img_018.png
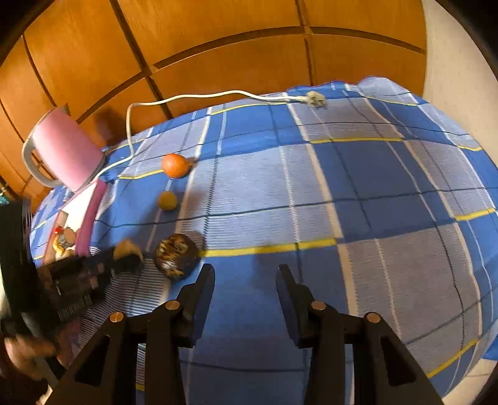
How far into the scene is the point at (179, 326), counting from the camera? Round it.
Looks like 7 centimeters.

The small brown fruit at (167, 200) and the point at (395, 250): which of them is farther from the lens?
The small brown fruit at (167, 200) is further away.

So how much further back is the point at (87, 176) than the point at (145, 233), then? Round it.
It's 13 centimeters deeper.

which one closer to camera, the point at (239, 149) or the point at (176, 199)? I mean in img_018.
Pretty sure it's the point at (176, 199).

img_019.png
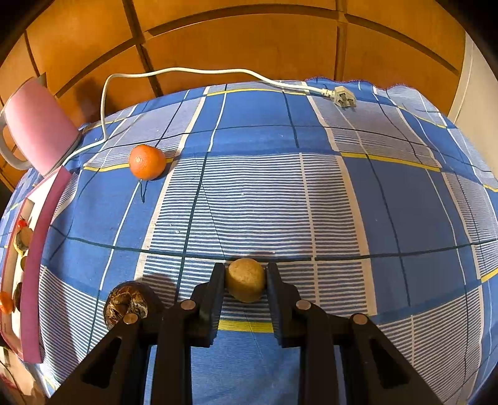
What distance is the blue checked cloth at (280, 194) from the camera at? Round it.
16 centimeters from the camera.

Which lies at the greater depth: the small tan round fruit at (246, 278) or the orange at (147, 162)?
The orange is the farther one.

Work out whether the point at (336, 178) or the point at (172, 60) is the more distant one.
The point at (172, 60), I'd say.

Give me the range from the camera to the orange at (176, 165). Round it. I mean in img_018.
Somewhere near 25 centimeters.

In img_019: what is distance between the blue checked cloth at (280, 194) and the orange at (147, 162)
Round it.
approx 13 centimeters

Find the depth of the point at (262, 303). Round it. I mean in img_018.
The camera is 15 centimeters from the point at (262, 303).

